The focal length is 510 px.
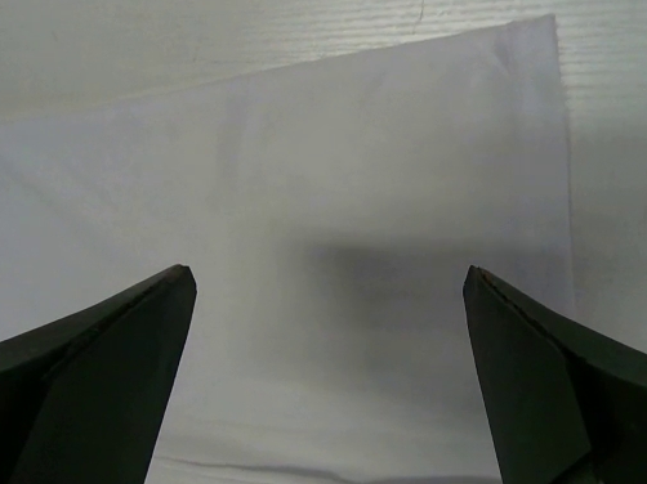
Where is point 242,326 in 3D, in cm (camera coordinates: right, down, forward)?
(-3.8, 4.0, 24.4)

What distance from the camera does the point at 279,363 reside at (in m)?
0.243

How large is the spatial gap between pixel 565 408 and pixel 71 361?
82 millimetres

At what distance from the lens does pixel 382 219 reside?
210 millimetres

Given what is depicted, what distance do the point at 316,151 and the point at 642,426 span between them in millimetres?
169

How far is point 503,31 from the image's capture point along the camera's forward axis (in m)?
0.178

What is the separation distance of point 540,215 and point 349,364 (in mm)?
106

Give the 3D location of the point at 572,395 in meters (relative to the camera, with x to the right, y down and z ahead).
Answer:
(0.040, 0.024, 0.079)

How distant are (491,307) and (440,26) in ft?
0.381

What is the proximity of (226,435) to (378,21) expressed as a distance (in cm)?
21.1

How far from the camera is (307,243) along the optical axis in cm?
22.4

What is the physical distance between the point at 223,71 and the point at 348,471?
0.195 meters

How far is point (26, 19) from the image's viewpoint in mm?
241

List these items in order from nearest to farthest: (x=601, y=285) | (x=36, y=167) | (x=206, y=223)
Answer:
(x=601, y=285)
(x=206, y=223)
(x=36, y=167)

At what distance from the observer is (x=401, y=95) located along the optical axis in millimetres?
195

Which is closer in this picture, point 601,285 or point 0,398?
point 0,398

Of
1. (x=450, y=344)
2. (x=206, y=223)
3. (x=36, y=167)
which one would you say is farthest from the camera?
(x=36, y=167)

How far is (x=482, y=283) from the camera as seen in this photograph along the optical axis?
0.426ft

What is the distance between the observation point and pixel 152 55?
0.225 metres

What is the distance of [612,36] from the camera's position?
16.8 centimetres

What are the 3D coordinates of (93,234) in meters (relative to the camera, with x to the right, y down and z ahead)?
(-0.115, -0.004, 0.259)

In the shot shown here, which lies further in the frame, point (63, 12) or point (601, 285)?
point (63, 12)

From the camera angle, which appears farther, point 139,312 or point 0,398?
point 139,312
